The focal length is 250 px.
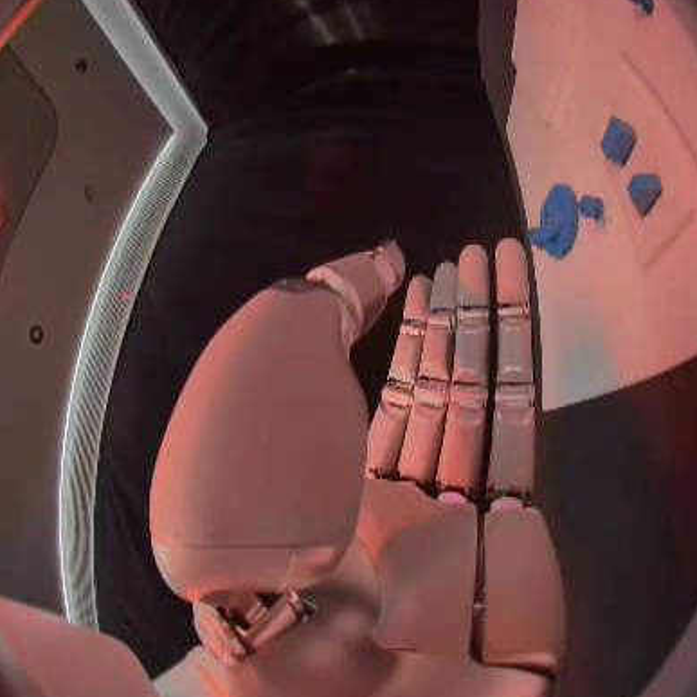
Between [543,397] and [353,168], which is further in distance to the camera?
[353,168]

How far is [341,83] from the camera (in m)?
0.992

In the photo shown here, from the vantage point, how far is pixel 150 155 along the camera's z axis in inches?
42.27

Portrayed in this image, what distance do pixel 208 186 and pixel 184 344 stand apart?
75.8cm

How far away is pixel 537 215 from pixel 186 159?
6.364 feet

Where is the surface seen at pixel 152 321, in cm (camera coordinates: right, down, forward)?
(-100.6, -10.2, 102.5)

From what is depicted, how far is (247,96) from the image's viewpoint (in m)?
1.106

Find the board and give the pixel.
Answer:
(633, 317)

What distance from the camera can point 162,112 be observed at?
1029 millimetres

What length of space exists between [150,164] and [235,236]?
968 millimetres

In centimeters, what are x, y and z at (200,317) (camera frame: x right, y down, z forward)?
(-60.5, -9.6, 90.1)

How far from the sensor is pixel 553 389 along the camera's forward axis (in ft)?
0.658

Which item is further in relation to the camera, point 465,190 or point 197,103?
point 197,103

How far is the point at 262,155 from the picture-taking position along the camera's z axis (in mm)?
1024

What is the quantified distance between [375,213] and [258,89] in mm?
1105

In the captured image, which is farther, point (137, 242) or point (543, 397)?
point (137, 242)

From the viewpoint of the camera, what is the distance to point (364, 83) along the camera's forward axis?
3.083 feet

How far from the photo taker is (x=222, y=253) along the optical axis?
36.96 inches
